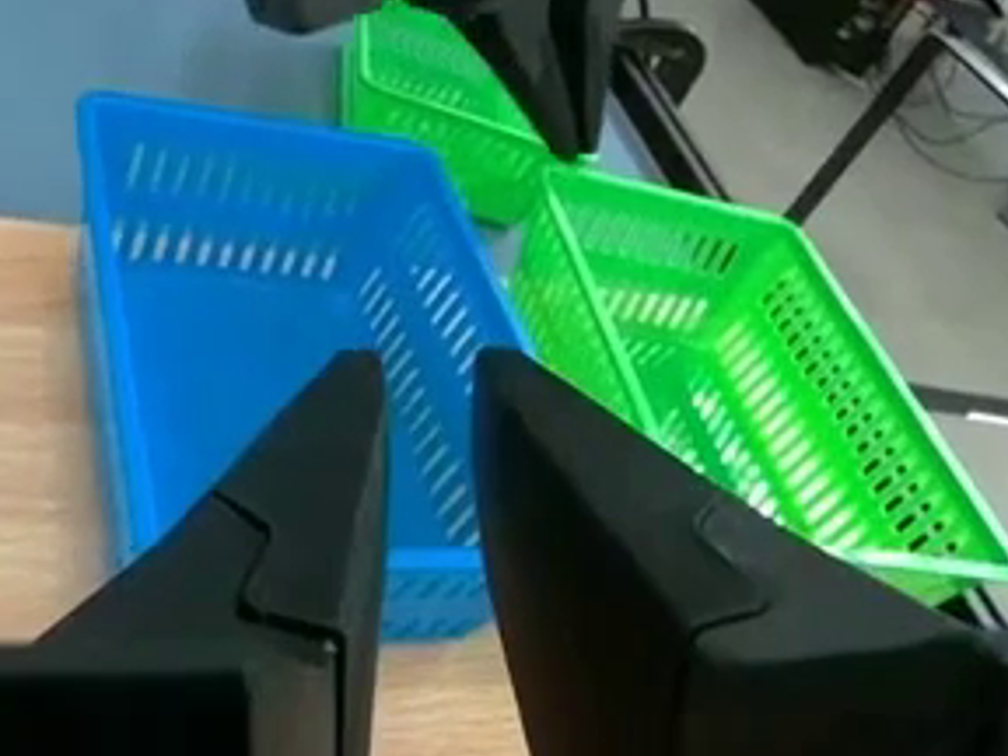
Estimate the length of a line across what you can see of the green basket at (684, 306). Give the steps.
True size: about 16.0 cm
Edges: (541, 205), (1002, 529)
Size in pixels = sqrt((1002 - 541)^2 + (529 - 205)^2) = 563 px
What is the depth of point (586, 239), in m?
0.386
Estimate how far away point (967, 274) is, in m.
3.055
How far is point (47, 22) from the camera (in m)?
0.594
